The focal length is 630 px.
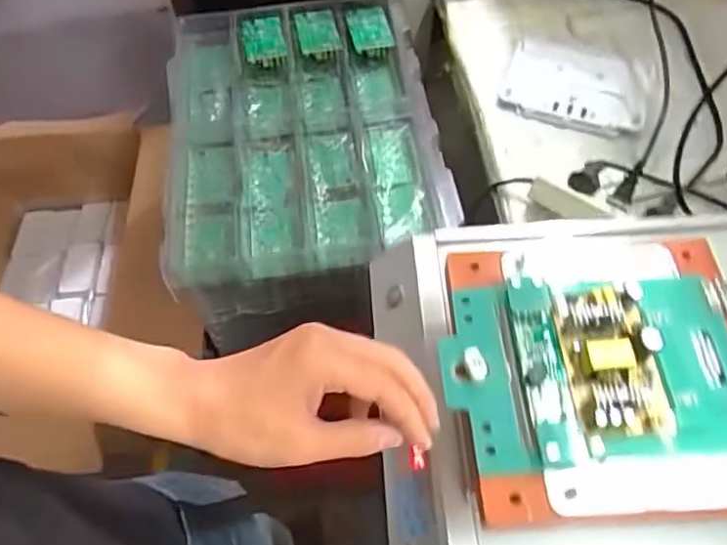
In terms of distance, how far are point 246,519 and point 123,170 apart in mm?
1028

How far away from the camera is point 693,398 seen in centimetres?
41.5

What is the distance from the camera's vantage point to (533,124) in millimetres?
813

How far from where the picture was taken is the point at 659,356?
42.8 cm

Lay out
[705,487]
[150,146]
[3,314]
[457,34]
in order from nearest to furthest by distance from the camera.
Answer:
[3,314] → [705,487] → [457,34] → [150,146]

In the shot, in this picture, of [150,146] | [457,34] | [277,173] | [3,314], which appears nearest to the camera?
[3,314]

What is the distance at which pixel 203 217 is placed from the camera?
0.828m

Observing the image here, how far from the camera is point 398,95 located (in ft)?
2.874

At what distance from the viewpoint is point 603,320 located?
426 millimetres

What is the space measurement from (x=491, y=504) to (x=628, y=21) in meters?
0.762

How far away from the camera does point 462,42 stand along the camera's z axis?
36.57 inches

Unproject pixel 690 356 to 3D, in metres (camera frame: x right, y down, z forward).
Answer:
(0.219, 0.056, 0.432)

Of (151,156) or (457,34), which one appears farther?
(151,156)

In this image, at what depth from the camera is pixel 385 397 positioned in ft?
1.168

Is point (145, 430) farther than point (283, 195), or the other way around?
point (283, 195)

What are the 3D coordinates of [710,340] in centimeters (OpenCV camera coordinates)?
(23.7, 4.6, 44.1)

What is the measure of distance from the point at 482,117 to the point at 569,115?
4.32 inches

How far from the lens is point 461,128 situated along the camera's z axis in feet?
3.996

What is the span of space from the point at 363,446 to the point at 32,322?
198 mm

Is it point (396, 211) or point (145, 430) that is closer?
point (145, 430)

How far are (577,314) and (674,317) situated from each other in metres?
0.070

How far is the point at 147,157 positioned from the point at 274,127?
2.073 ft

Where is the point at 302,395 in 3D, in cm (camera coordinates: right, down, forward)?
(-3.3, 6.6, 34.4)
